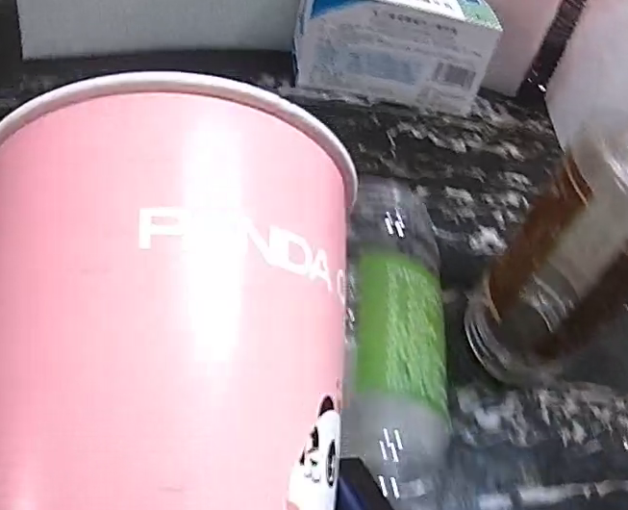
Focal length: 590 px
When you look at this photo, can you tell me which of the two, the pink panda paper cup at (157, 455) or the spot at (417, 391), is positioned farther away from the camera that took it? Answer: the spot at (417, 391)
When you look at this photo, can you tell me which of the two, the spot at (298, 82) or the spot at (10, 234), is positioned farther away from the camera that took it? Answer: the spot at (298, 82)
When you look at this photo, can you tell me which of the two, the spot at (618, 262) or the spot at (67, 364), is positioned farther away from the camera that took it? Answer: the spot at (618, 262)
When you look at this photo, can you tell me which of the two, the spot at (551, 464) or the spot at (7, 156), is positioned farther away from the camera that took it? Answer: the spot at (551, 464)
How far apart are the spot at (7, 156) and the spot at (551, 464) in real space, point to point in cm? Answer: 25.2 cm
